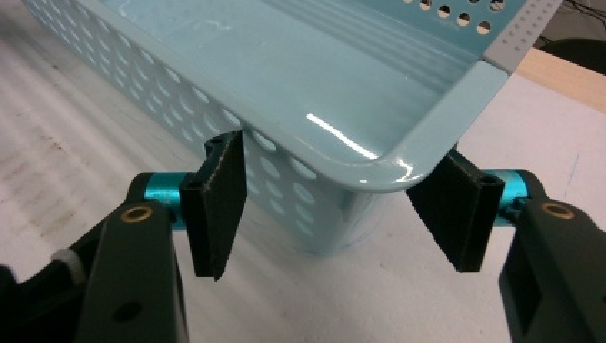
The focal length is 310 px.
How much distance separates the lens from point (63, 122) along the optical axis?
7.10 inches

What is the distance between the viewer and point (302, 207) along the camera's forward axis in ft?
0.36

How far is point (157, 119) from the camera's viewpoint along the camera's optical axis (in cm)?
17.4

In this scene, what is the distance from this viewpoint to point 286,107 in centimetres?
18.8

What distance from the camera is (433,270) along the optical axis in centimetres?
14.1

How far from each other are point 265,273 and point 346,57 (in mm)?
157

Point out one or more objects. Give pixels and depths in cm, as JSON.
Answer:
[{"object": "basket", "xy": [286, 79], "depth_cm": 20.4}]

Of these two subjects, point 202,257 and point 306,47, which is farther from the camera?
point 306,47

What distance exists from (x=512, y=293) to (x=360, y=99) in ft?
0.48

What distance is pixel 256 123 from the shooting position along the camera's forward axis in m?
0.09

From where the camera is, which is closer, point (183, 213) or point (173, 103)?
point (183, 213)

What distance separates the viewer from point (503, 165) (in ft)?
0.58

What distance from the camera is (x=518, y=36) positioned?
0.353 ft

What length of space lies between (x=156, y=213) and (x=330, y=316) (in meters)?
0.09

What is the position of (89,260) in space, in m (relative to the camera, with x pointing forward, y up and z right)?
(0.067, -0.019, -0.046)

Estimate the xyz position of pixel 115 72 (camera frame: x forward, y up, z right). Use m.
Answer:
(0.175, 0.057, -0.106)

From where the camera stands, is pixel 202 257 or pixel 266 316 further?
pixel 266 316

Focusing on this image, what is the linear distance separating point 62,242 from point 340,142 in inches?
5.65
